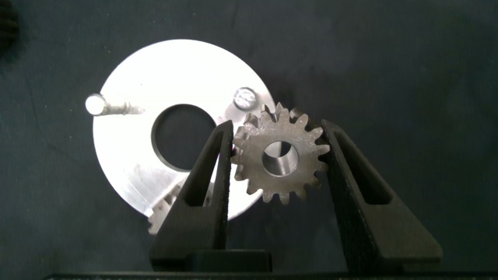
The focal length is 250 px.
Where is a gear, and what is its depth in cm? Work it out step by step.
Position in the image: (278, 173)
Edge pixels: (236, 133), (314, 172)
Size in the image = sqrt((314 - 236)**2 + (172 - 133)**2) = 87 px
Physical size ~ 3.6 cm
Distance from the camera = focal length * physical size / size in the image = 250 * 3.6 / 87 = 10.3 cm
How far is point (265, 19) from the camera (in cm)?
17.6
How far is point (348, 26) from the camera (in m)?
0.17
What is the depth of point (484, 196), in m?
0.19
